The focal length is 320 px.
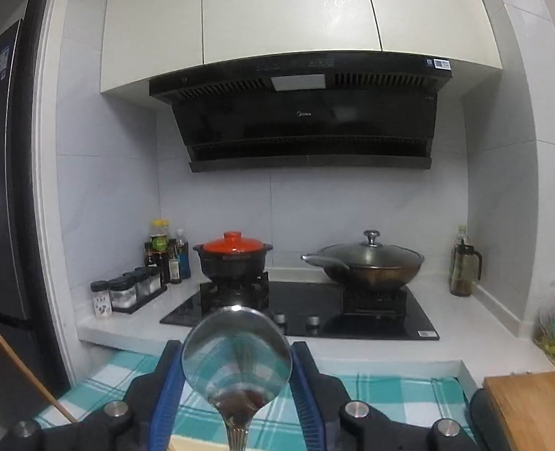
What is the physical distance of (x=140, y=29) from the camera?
0.80 metres

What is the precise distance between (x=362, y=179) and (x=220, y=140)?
20.39 inches

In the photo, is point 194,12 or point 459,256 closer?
point 194,12

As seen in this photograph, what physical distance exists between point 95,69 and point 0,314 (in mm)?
910

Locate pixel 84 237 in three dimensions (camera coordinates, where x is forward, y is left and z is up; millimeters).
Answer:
(804, 561, -24)

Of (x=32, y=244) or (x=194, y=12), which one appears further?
(x=194, y=12)

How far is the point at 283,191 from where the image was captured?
1171 millimetres

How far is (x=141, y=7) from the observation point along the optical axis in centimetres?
79.3

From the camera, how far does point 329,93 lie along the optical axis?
90.6cm

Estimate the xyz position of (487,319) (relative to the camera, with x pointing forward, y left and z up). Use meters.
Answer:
(0.741, -0.623, -0.244)

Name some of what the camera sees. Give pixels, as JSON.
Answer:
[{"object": "metal spoon", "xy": [237, 361]}]

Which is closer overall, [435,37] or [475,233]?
[435,37]

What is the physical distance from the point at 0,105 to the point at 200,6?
0.69 meters

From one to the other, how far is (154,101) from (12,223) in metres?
0.67

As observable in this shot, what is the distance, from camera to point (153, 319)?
31.76 inches

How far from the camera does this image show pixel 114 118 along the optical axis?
3.088 ft

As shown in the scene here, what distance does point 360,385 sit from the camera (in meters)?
0.58

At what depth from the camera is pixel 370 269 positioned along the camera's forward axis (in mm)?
755
